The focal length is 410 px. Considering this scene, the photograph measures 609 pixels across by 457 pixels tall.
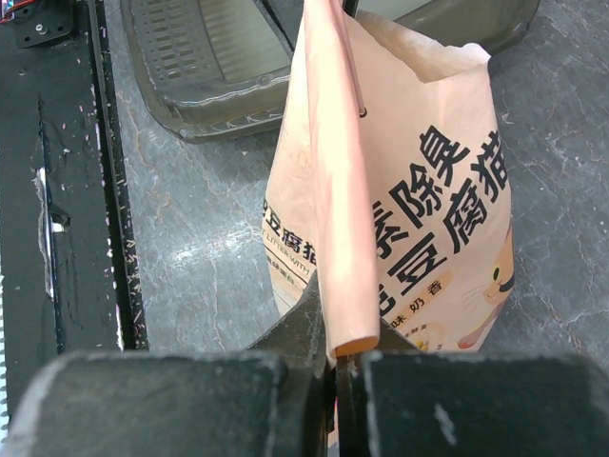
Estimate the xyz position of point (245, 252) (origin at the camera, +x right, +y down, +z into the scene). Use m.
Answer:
(-0.054, 0.022, 0.384)

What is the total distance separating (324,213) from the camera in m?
0.097

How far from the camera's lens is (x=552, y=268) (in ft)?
1.068

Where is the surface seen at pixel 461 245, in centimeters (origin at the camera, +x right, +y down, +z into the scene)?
(7.4, 0.8, 18.6)

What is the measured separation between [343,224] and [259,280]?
291mm

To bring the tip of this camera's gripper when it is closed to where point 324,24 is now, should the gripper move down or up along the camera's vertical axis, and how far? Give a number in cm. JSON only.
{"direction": "up", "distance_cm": 7.5}

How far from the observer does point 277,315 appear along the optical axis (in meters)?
0.363

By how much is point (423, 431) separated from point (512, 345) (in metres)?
0.339

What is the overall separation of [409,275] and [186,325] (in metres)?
0.262

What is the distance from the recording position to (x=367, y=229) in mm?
92

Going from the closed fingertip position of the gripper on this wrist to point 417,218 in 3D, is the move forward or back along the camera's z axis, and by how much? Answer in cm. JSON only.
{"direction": "forward", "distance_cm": 2.0}

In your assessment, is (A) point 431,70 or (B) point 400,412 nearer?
(B) point 400,412

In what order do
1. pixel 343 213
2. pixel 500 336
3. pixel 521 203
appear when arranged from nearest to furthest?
pixel 343 213
pixel 500 336
pixel 521 203

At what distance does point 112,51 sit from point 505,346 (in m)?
0.503

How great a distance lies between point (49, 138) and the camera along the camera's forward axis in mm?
458

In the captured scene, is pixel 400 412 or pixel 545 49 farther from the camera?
pixel 545 49

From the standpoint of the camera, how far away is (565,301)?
317mm

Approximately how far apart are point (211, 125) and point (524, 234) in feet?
0.919

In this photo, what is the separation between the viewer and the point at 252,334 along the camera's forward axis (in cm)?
36.3

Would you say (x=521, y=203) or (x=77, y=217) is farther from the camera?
(x=77, y=217)

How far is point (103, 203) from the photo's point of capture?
427 millimetres

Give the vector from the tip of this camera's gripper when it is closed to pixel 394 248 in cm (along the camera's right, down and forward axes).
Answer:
(2.7, -1.0, 1.7)

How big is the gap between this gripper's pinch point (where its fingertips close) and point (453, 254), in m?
0.070

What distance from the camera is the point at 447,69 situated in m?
0.178

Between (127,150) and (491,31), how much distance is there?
1.188ft

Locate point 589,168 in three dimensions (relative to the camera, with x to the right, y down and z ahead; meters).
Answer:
(0.251, -0.053, 0.339)

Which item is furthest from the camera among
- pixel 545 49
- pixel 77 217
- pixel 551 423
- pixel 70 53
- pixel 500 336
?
pixel 70 53
